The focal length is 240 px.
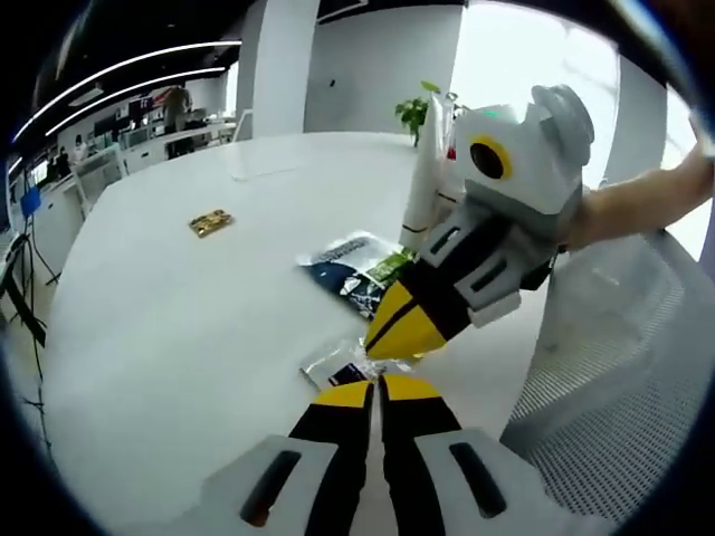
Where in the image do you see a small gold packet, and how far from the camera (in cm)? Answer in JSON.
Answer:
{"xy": [210, 223], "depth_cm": 29.0}

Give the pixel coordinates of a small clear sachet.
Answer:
[333,364]

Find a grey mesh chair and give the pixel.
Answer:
(603, 414)

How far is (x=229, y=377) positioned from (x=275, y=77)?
3036 millimetres

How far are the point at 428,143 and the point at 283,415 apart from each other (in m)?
0.263

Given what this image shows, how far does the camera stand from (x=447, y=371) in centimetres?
16.9

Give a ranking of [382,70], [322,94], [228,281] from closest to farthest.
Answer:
1. [228,281]
2. [382,70]
3. [322,94]

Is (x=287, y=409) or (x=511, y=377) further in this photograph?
(x=511, y=377)

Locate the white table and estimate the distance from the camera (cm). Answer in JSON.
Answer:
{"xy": [169, 324], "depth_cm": 15.9}

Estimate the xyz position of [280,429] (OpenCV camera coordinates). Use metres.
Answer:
(-0.052, 0.104, 0.119)

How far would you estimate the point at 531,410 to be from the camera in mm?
134

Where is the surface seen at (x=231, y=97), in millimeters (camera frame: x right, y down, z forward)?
(-2918, -3789, 3640)

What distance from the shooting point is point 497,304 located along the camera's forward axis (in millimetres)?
110

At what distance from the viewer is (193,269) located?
0.715 ft

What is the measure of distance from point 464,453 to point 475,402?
13.0 cm

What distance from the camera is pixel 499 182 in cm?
10.6

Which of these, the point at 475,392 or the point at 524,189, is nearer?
the point at 524,189

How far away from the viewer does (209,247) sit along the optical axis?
0.825 feet

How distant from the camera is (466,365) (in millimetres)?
173

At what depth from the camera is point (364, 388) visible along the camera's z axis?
9.5 centimetres

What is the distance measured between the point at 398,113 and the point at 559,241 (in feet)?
3.519
